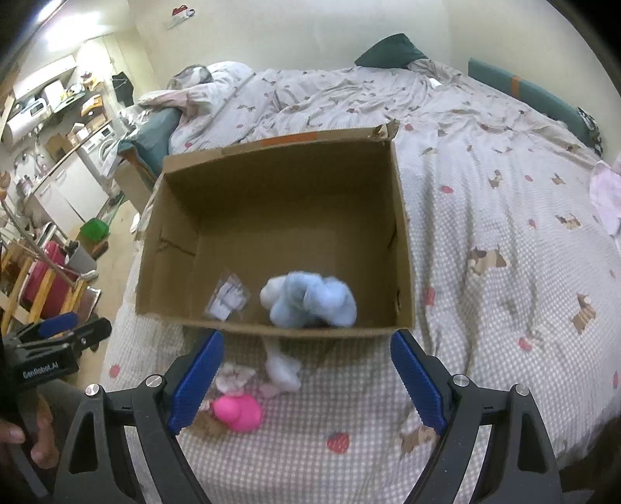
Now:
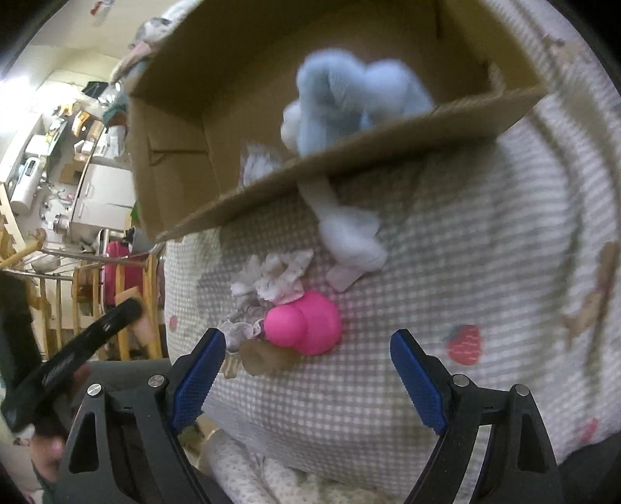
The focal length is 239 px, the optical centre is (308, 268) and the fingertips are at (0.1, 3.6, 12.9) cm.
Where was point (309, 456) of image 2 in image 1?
[225, 496]
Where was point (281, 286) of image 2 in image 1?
[231, 386]
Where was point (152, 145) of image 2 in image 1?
[162, 232]
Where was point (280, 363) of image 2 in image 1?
[213, 432]
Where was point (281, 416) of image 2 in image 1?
[206, 467]
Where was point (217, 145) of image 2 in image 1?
[204, 255]
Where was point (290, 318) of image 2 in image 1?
[232, 405]
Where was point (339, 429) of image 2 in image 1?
[250, 481]
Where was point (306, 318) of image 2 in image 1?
[241, 408]
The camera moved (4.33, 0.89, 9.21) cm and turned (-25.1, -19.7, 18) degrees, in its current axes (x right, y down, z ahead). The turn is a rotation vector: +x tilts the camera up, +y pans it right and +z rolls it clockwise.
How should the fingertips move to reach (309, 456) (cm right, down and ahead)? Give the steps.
Same point in image 1: (225, 496)
Lens distortion: too large to triangulate
Depth ≈ 14.5 cm
Right of the camera ≈ 0.1 cm
Down from the camera ≈ 14.8 cm
From the fingertips = (right, down, depth) - fingertips = (0.1, 14.8, 14.5) - (0.1, 3.6, 12.9) = (0.0, 11.2, 1.6) cm
Between the fingers? no
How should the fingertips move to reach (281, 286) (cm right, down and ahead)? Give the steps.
Same point in image 1: (231, 386)
Lens distortion: too large to triangulate
Depth ≈ 14.3 cm
Right of the camera = (x - centre x) × depth / focal length = (281 - 308) × 14.3 / 239 = -1.6 cm
Down from the camera = (y - centre y) × depth / focal length = (286 - 268) × 14.3 / 239 = 1.1 cm
From the fingertips = (right, down, depth) - fingertips = (-1.6, 1.1, 14.3) - (0.1, 3.6, 12.9) = (-1.7, -2.5, 1.4) cm
Between the fingers? no
